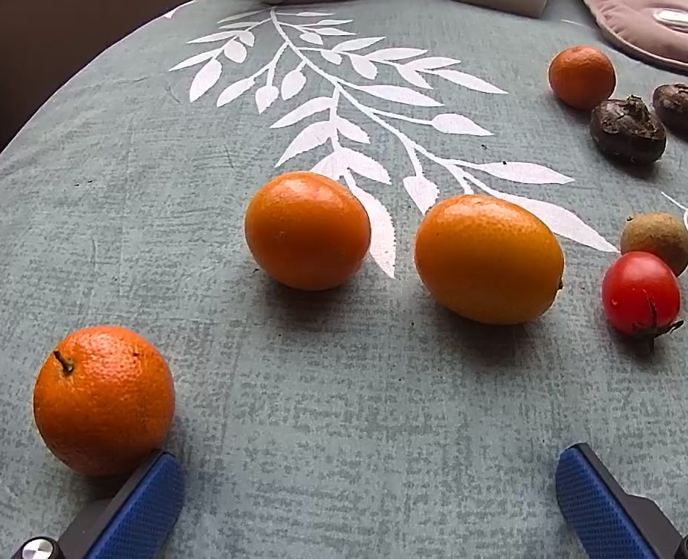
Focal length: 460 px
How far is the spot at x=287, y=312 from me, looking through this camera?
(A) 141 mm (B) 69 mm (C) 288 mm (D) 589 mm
(A)
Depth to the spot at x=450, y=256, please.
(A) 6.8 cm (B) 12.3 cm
(B)
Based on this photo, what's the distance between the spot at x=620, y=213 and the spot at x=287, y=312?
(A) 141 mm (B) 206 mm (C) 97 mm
(A)
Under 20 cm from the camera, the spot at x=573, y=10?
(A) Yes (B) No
(B)
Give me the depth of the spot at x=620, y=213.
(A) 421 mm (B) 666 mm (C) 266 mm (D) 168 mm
(D)
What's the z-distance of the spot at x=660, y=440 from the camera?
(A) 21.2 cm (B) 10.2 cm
(B)
